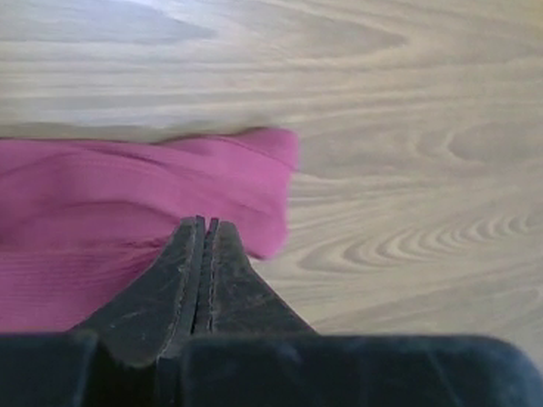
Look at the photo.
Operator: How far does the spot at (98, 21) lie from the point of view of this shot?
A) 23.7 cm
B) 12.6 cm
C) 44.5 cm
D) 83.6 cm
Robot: A) 23.7 cm
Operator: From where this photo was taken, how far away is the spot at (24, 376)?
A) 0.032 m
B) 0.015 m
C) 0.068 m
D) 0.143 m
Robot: A) 0.032 m
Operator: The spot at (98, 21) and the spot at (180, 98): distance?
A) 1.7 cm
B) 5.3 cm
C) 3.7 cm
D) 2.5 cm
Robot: B) 5.3 cm
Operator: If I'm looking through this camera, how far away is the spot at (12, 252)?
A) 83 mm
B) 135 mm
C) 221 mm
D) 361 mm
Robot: C) 221 mm
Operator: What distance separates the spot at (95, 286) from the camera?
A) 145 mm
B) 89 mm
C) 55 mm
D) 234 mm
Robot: D) 234 mm
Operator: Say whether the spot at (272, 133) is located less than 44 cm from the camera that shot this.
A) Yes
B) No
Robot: A) Yes
